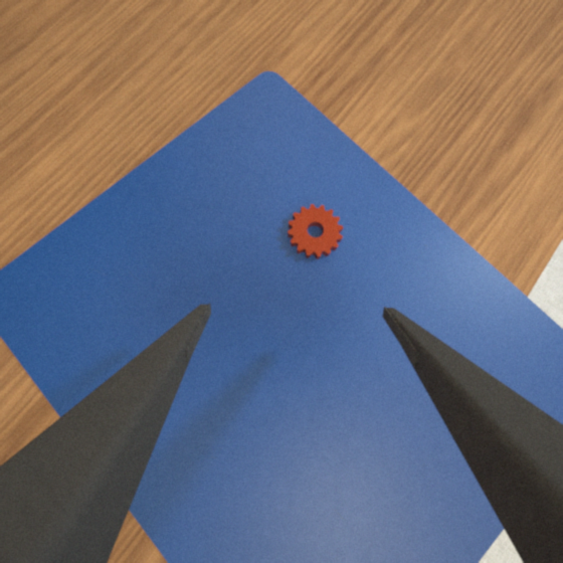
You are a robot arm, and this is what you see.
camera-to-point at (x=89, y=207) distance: 8.9 inches.
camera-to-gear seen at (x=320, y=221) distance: 8.6 inches.
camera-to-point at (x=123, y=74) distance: 10.0 inches.
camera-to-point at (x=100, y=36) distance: 10.4 inches.
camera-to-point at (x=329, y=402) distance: 7.8 inches.
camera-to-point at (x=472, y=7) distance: 10.9 inches.
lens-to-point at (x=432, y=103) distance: 10.0 inches.
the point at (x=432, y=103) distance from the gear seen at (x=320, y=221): 6.1 inches.
